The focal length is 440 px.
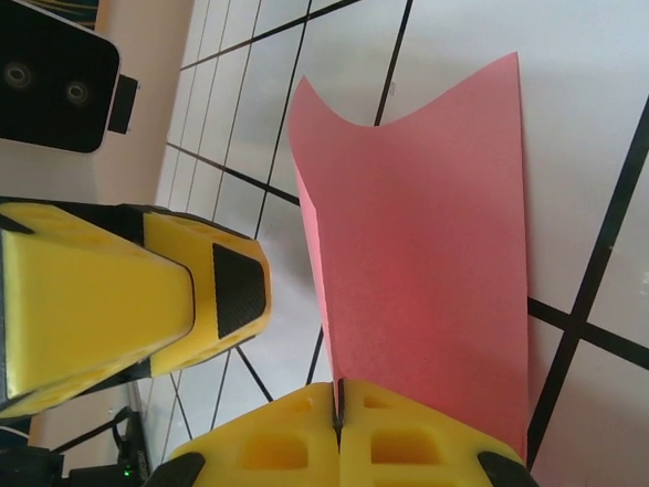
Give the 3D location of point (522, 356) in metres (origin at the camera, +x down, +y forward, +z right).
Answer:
(0.028, 0.107, 0.049)

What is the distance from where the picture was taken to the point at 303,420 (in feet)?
0.24

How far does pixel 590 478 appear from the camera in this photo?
0.09 m

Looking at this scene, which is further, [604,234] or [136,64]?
[136,64]

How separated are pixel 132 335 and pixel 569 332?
0.10 metres

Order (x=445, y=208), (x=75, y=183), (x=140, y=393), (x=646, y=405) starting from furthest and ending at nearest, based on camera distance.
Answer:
1. (x=140, y=393)
2. (x=75, y=183)
3. (x=445, y=208)
4. (x=646, y=405)

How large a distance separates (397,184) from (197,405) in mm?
260

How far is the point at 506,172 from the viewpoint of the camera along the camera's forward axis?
11.7cm

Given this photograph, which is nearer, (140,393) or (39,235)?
(39,235)

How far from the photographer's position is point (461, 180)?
0.424ft

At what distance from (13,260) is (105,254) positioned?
0.02 metres

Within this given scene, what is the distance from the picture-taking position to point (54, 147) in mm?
153

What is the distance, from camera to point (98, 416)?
2.384 feet

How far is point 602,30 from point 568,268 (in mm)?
57

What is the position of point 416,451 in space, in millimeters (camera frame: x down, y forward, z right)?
(34, 71, 15)

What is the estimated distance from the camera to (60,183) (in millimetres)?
161

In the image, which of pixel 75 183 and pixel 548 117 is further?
pixel 75 183

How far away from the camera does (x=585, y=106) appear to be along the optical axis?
10.2cm

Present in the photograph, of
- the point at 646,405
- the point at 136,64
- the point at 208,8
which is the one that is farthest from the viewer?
the point at 136,64

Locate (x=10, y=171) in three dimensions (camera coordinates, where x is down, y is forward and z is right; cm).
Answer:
(-2.4, 14.5, -10.4)

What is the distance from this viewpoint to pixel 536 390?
0.337 ft

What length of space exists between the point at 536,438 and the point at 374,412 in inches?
2.05

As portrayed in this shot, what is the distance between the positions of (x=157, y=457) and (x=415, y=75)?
1.377ft
